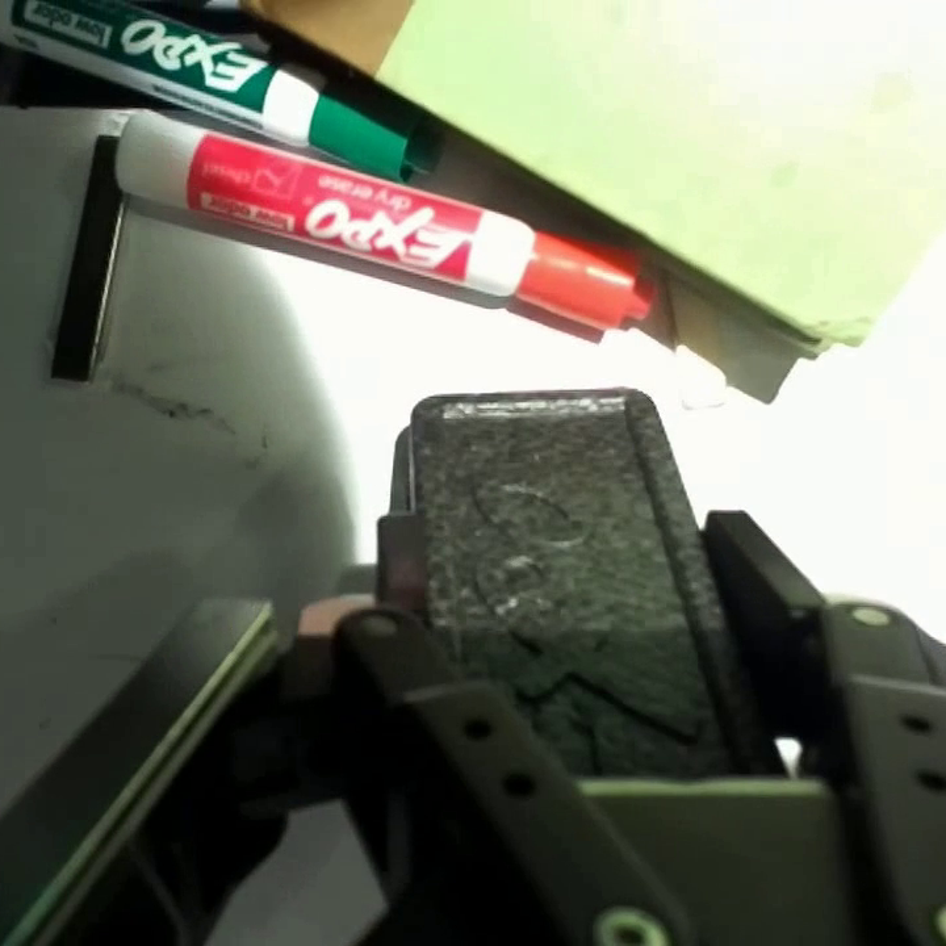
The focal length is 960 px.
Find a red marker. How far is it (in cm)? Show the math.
Pixel: (196, 168)
Edge pixels: (119, 147), (650, 301)
Size in pixels = √((650 − 119)² + (301 − 147)²) = 553 px
Actual size ≈ 12.1 cm
Distance = focal length × actual size ÷ size in pixels = 960 × 12.1 ÷ 553 = 21.0 cm
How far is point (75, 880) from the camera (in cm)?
8.1
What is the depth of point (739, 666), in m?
0.140
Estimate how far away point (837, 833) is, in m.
0.090
